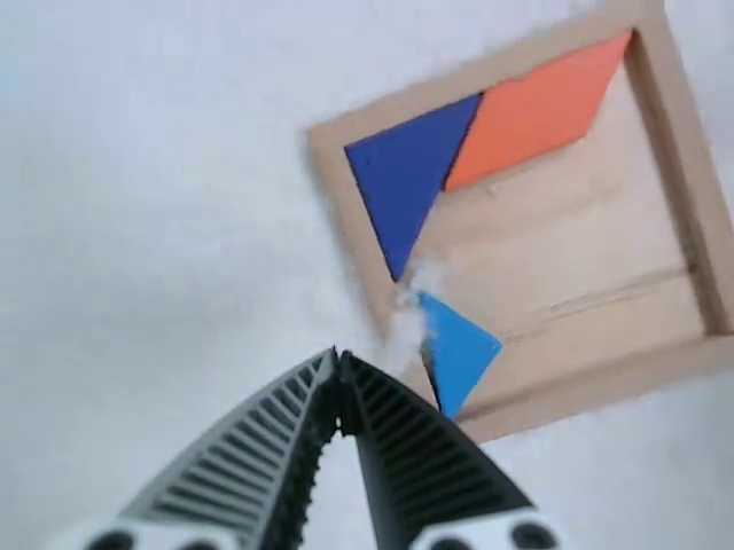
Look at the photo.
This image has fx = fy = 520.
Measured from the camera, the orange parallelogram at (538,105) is 15.9 centimetres away.
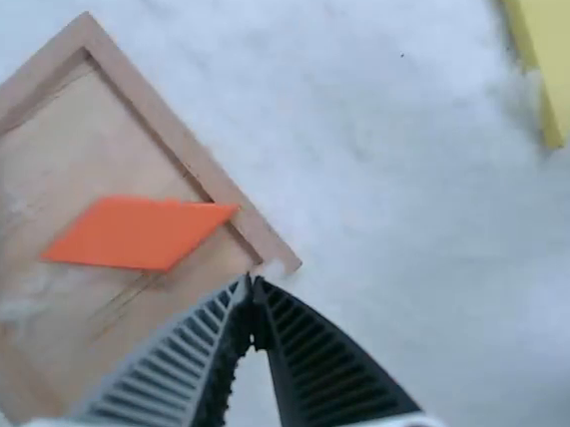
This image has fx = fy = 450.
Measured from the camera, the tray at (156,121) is 15.8 centimetres away.
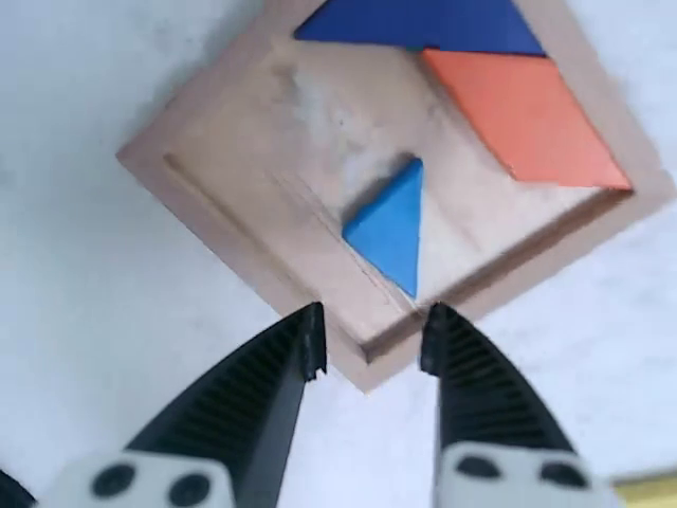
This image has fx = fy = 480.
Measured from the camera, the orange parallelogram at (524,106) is 15.0 centimetres away.
